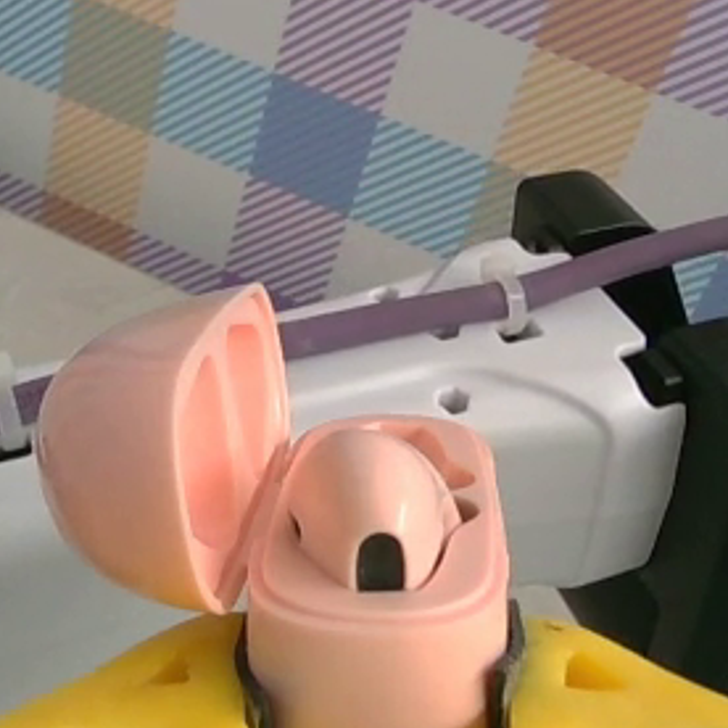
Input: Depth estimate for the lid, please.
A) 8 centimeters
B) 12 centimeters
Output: A
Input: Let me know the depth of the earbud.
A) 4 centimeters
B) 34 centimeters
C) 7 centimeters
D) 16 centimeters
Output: C
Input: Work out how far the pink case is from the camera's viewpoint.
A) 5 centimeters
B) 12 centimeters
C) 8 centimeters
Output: C
